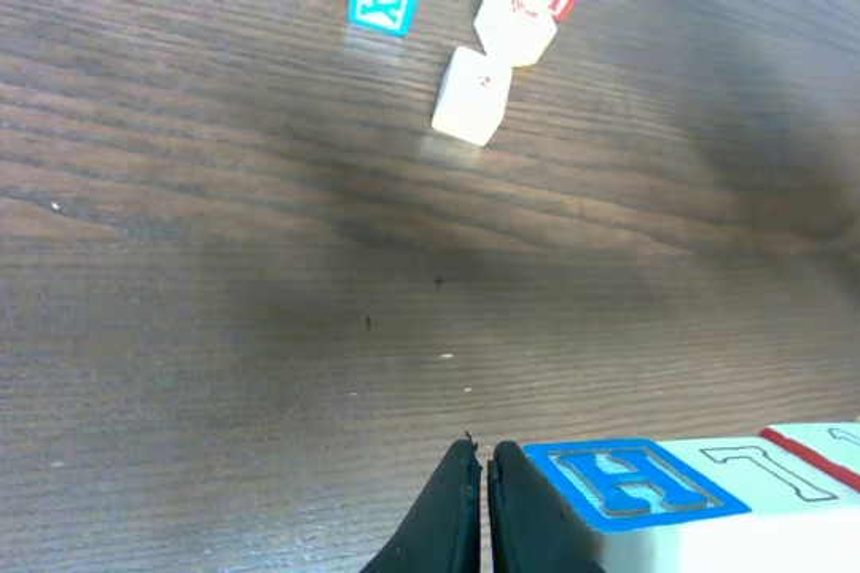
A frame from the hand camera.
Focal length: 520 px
How much reach is still needed along the approach axis to get level with the pale printed cube at column 478, row 74? Answer: 0.195 m.
how far is the pale printed cube at column 478, row 74 off the gripper centerline, left or right? Answer: Left by 0.003 m.
What vertical offset, in the gripper frame, lies between the pale printed cube at column 478, row 74 and the gripper's approach axis? Answer: Up by 0.055 m.
